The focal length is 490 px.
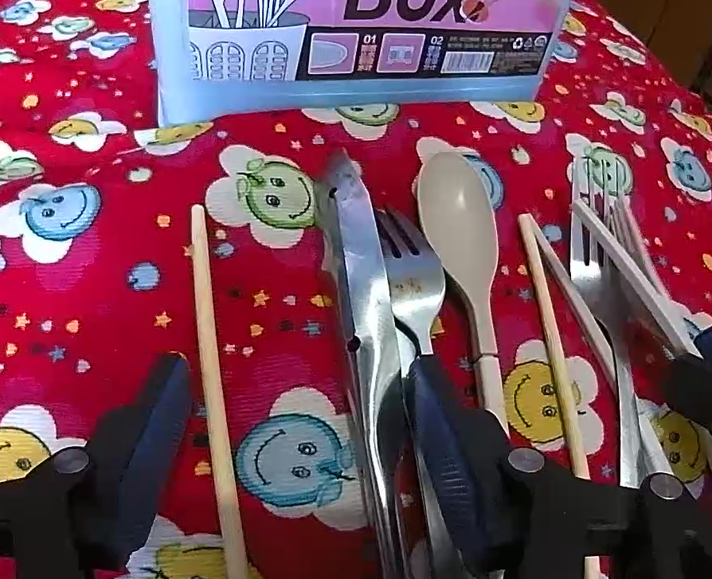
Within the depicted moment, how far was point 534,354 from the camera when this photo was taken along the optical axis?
14.5 cm

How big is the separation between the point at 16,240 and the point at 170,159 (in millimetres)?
59

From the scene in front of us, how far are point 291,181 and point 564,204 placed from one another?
11.1cm

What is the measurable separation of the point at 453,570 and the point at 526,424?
0.152ft

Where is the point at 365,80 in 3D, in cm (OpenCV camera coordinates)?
(0.5, -8.3, 18.5)

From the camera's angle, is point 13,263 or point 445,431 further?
point 13,263

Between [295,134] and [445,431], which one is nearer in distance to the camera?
[445,431]

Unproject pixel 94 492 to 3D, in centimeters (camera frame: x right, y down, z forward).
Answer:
(-4.2, 3.5, 6.9)

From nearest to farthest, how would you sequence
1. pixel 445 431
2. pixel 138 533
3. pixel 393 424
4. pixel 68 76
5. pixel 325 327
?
pixel 138 533, pixel 445 431, pixel 393 424, pixel 325 327, pixel 68 76

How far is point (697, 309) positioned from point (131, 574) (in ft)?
0.691

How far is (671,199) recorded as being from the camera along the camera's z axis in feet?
0.662

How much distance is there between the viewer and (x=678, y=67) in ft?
2.527

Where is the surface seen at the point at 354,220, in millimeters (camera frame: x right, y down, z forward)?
(-1, -20, 145)

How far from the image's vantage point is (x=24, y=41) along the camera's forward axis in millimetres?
220

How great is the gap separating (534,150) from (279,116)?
4.22 inches

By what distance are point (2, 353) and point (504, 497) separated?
13.4cm

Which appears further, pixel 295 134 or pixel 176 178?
pixel 295 134

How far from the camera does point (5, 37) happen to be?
221 millimetres

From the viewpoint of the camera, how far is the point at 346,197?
0.492ft

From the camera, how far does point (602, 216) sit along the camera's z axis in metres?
0.187

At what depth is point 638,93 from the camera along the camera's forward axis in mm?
267

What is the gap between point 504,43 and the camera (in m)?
0.190

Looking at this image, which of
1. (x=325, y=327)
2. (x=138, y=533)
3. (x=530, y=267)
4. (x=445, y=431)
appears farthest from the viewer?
(x=530, y=267)
